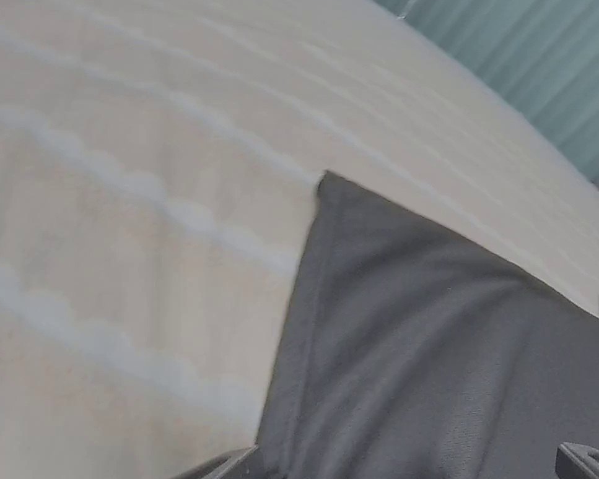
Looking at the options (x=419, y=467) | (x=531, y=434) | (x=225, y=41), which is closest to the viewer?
(x=419, y=467)

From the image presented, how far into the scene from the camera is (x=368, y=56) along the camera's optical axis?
1.588ft

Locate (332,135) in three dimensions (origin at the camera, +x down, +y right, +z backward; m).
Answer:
(-0.088, 0.025, -0.274)

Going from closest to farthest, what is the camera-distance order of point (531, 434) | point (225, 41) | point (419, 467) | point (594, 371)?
point (419, 467) → point (531, 434) → point (594, 371) → point (225, 41)

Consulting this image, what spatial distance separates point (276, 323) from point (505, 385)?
15.0 centimetres

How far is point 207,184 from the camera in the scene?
0.190 metres

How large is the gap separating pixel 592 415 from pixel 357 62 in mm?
516

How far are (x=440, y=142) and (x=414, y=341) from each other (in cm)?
30.0

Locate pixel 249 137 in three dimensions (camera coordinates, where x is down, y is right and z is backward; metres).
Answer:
(-0.071, -0.036, -0.231)

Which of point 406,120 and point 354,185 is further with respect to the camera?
point 406,120

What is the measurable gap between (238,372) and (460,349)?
128 millimetres

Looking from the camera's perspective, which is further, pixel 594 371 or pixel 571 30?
pixel 571 30

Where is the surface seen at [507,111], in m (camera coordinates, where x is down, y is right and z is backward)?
(-0.433, 0.606, -0.841)

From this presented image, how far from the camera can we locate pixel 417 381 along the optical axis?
144mm

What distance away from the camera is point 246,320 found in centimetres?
14.6

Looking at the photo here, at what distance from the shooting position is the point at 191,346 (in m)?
0.130

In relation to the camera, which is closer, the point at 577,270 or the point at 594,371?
the point at 594,371

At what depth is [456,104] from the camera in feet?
1.776

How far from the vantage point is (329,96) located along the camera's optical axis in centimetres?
32.1

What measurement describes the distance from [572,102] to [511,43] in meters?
0.437

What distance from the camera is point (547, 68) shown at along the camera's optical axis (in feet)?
3.702

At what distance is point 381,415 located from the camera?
127mm

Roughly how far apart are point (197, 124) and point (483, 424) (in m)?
0.257
